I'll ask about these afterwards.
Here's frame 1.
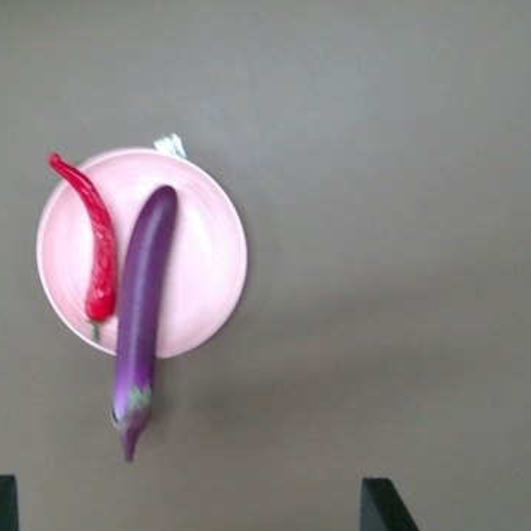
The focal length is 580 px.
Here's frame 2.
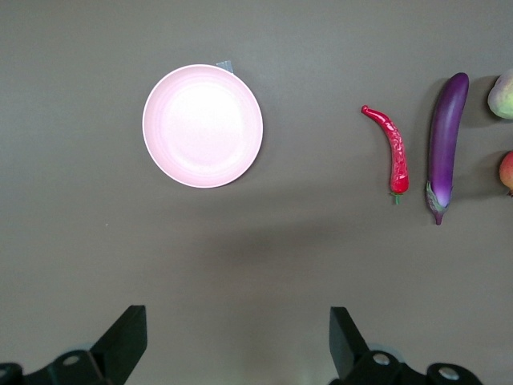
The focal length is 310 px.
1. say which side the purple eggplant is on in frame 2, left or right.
right
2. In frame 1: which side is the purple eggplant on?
left
